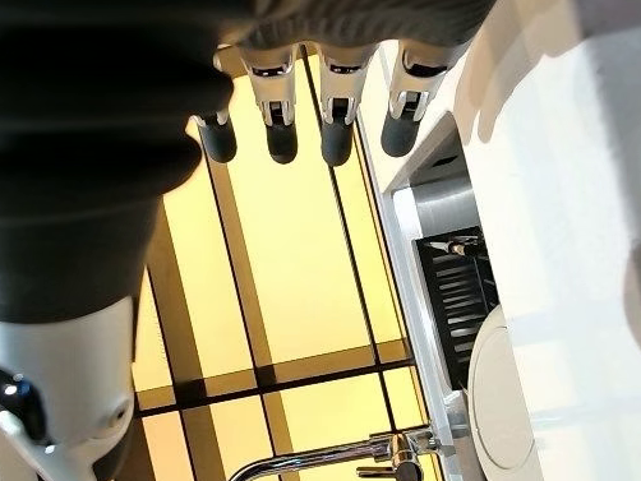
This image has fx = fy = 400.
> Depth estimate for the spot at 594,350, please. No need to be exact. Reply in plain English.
Somewhere near 6 in.
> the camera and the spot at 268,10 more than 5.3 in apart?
no
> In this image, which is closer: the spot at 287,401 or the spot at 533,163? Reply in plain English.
Looks like the spot at 533,163.
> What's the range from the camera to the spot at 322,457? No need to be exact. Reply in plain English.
It's about 24 in away.
